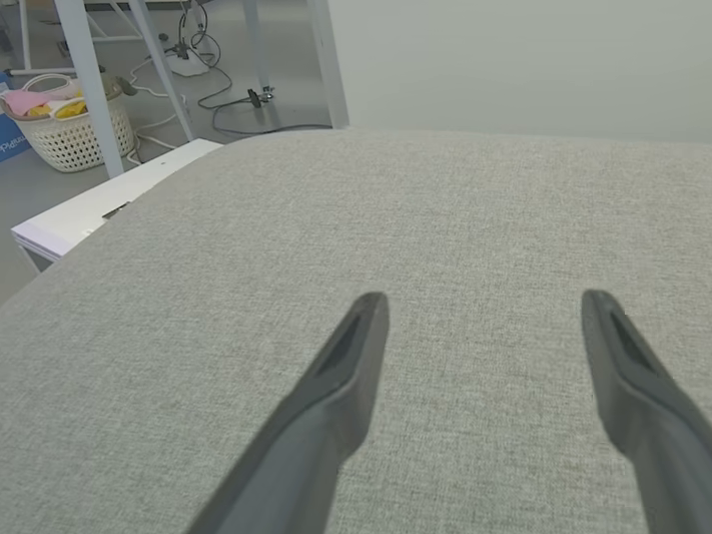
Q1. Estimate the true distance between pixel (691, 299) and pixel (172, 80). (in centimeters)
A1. Around 140.5 cm.

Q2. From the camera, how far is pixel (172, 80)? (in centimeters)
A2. Around 137.1 cm.

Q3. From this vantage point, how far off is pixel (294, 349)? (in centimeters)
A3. Around 24.0 cm.

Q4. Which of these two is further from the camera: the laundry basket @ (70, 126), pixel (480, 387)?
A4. The laundry basket @ (70, 126).

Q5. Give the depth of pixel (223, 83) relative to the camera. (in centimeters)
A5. Around 184.3 cm.

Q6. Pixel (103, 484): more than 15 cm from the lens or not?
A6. Yes.

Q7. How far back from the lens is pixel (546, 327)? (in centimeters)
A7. Around 21.5 cm.

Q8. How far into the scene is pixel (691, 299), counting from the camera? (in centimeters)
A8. Around 20.7 cm.

